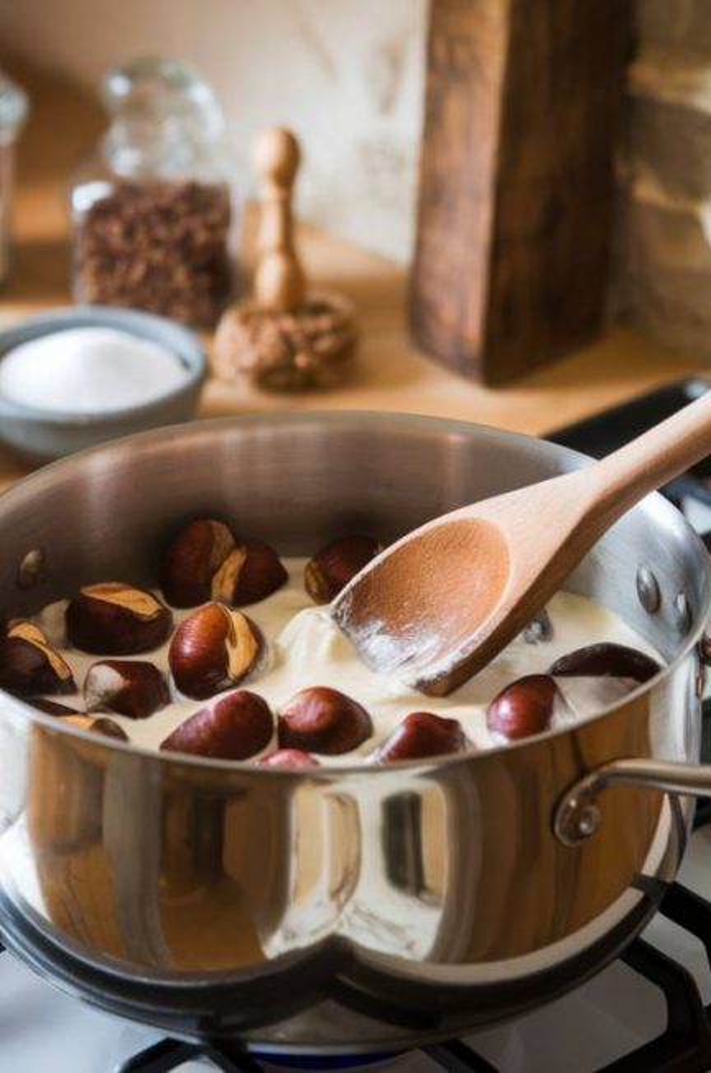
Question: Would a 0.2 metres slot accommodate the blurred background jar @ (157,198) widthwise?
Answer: yes

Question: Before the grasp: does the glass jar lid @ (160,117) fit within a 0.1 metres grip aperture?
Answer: yes

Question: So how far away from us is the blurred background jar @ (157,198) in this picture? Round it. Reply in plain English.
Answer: From where the picture was taken, the blurred background jar @ (157,198) is about 1.3 metres away.

